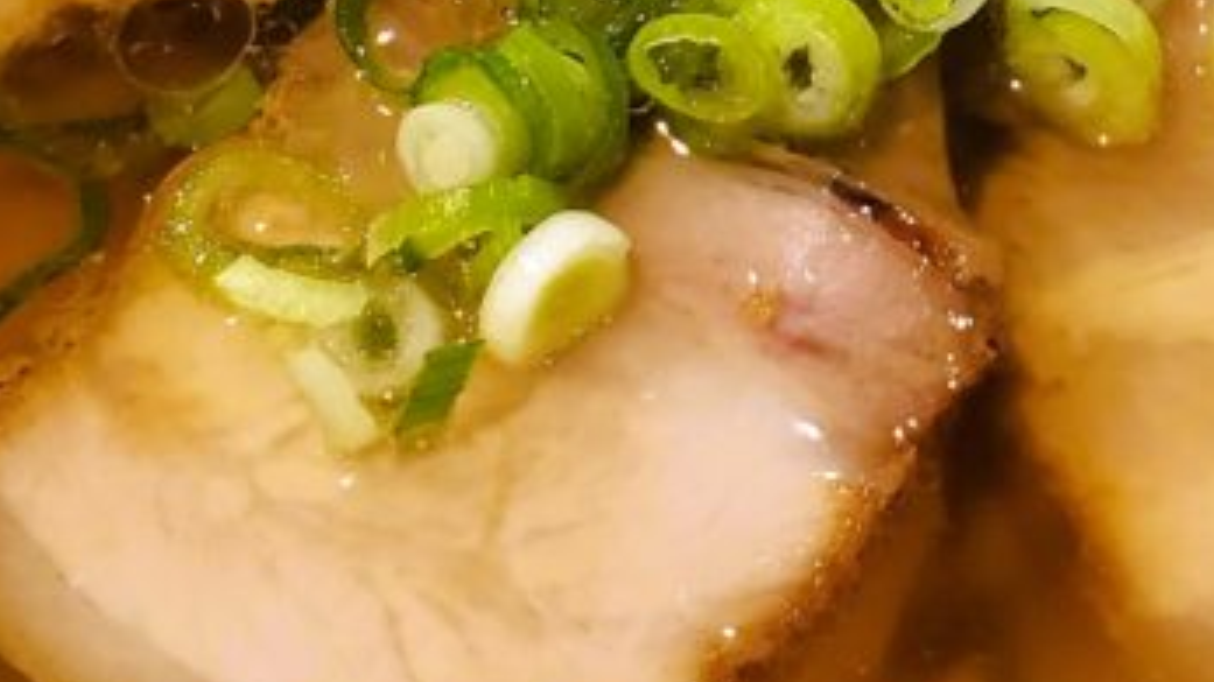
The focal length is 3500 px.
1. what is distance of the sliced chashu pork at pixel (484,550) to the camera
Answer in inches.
approx. 7.6 inches
